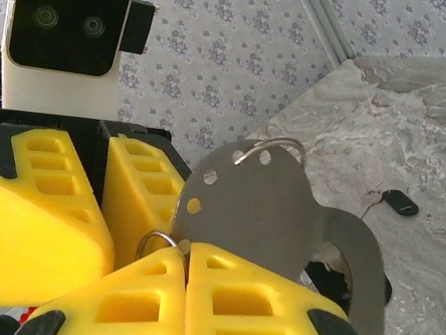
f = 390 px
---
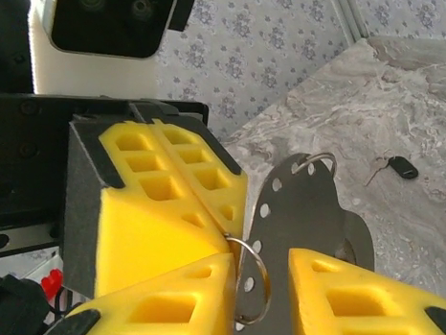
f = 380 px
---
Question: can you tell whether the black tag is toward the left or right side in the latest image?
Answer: right

